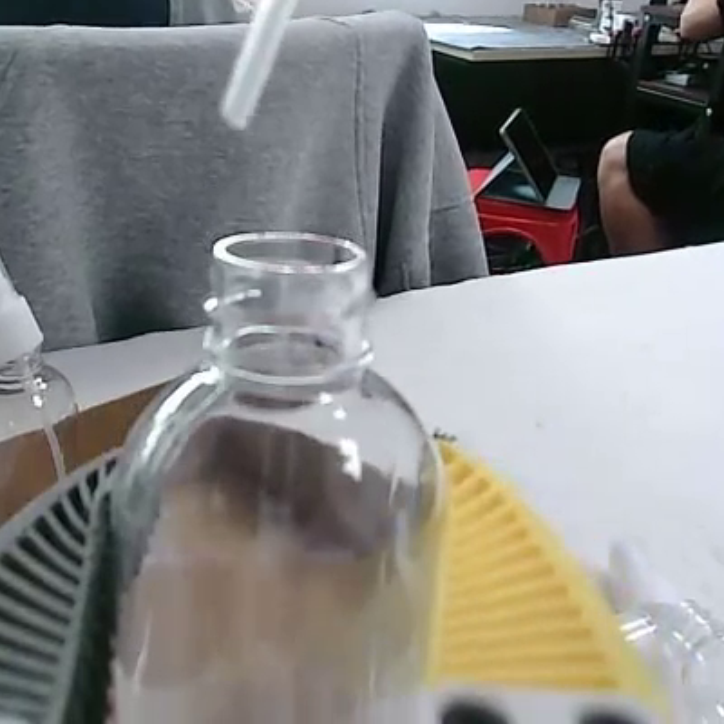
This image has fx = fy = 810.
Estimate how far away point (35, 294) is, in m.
0.527
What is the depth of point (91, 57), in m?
0.484
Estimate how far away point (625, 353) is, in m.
0.544
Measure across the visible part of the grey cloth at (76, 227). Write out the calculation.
Physical span ≈ 20.2 cm
Opposite edges: (76, 29), (76, 344)
Apparent span = 344 - 29 = 315 px
